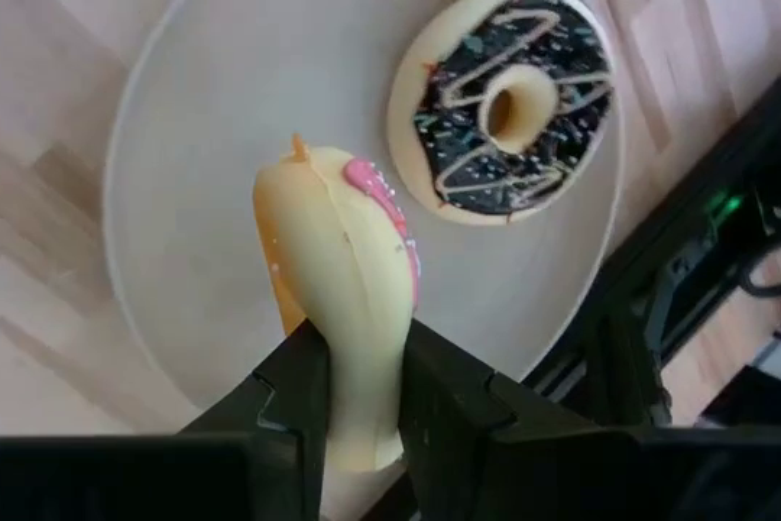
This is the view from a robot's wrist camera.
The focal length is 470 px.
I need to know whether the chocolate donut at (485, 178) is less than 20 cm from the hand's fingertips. yep
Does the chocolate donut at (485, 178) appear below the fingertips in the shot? nope
